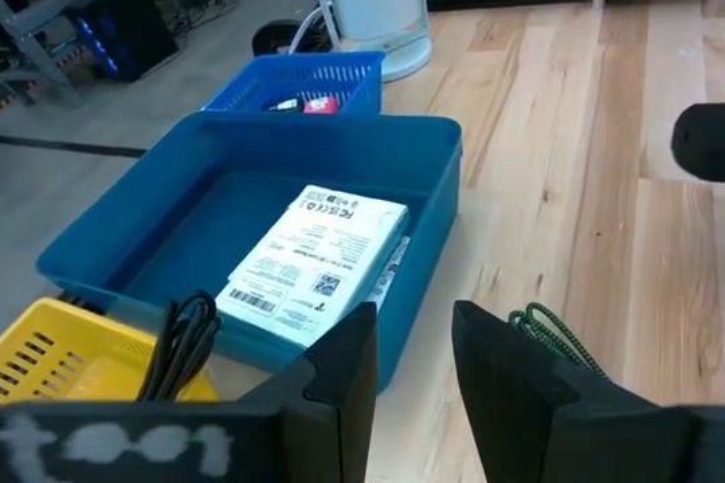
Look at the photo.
<question>Which is closer to the tips of the gripper's fingers, the small blue basket at [312, 75] or the big blue bin at [156, 243]?
1. the small blue basket
2. the big blue bin</question>
<answer>2</answer>
<question>In relation to the small blue basket at [312, 75], is the yellow basket at [67, 354] right or left in the image?
1. right
2. left</question>
<answer>2</answer>
<question>Which way does the big blue bin at [156, 243] have to go in the picture to reach the yellow basket at [67, 354]? Up or down?
1. up
2. down</question>
<answer>2</answer>
<question>Assess: does a 100 millimeters forward motion of the gripper take the fingertips past the yellow basket at [67, 354]?
1. No
2. Yes</question>
<answer>1</answer>
